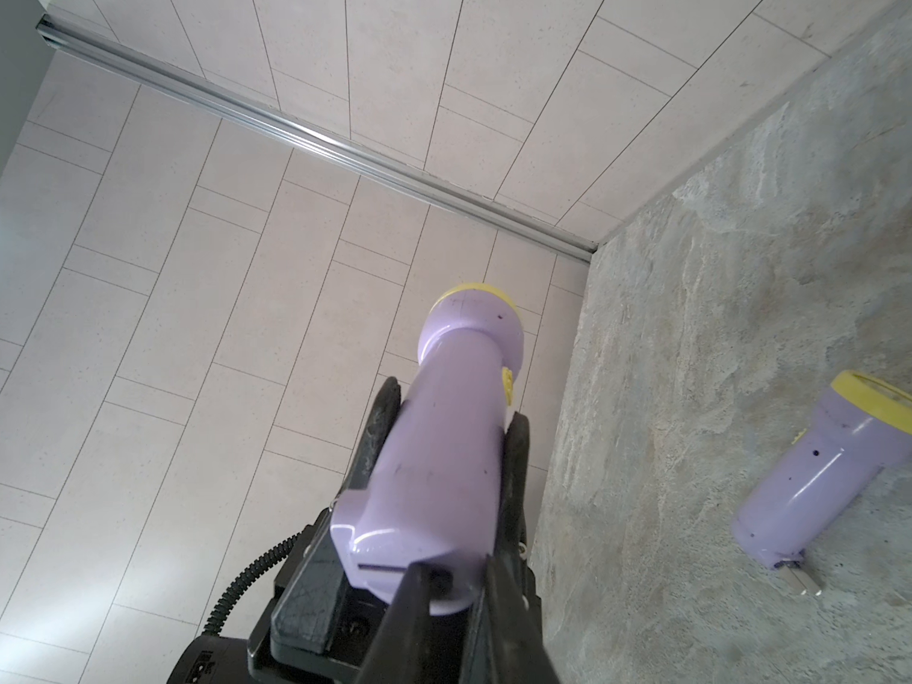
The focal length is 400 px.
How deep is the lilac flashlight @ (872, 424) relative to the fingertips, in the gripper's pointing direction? 4.7 in.
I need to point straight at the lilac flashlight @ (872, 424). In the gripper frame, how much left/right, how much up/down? Right 9.0 in; down 1.8 in.
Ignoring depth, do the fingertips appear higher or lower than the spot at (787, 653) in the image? Higher.
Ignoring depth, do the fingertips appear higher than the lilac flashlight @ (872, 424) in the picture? No.
